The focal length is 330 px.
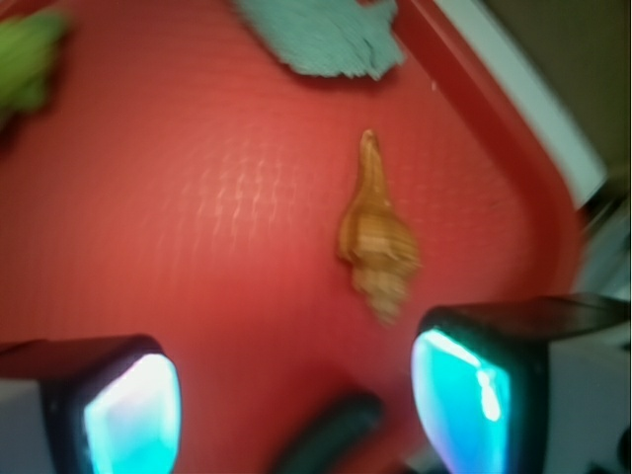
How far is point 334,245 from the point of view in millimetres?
150

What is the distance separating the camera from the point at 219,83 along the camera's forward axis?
14.8cm

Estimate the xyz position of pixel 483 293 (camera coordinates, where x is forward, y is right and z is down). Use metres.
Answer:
(0.154, 0.088, 0.025)

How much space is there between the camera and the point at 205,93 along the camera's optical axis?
0.15 m

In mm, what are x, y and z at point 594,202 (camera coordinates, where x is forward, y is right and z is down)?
(166, 163, -21)

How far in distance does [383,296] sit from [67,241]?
14.3 centimetres

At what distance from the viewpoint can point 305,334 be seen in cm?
14.9

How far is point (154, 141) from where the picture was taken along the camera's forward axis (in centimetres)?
14.7

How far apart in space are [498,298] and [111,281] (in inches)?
7.17

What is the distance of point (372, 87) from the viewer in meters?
0.15

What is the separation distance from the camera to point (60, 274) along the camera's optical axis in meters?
0.14

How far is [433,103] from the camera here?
154mm

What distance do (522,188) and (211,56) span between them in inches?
6.30

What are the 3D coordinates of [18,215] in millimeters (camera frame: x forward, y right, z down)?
(142, -132, -12)

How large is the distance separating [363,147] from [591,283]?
0.480 feet

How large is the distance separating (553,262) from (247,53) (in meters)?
0.17

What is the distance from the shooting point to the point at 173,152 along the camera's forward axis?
147mm

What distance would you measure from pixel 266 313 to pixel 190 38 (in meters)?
0.13
